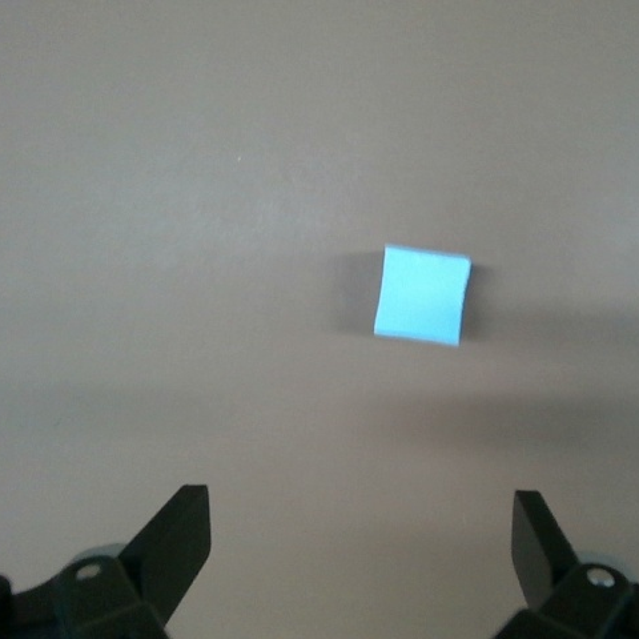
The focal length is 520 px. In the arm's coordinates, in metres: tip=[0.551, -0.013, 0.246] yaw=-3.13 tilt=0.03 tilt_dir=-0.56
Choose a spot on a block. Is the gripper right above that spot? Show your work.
Block: pixel (420, 294)
Spot straight below the gripper: (389, 379)
Gap right in the image ≈ 0.025 m
Gap up in the image ≈ 0.068 m
Image right, in the arm's axes = (cos(yaw), sin(yaw)) = (cos(-3.13), sin(-3.13)) = (-1.000, -0.012)
Image up, in the arm's axes = (-sin(yaw), cos(yaw)) = (0.012, -1.000)
Move = gap right × image right + gap up × image up = 0.025 × (-1.000, -0.012) + 0.068 × (0.012, -1.000) = (-0.024, -0.068) m
New position = tip + move = (0.551, -0.013) + (-0.024, -0.068) = (0.527, -0.081) m
Length of the move = √((-0.024)² + (-0.068)²) = 0.072 m
Lined up (within 0.02 m)? 0.072 ≥ 0.02, so no
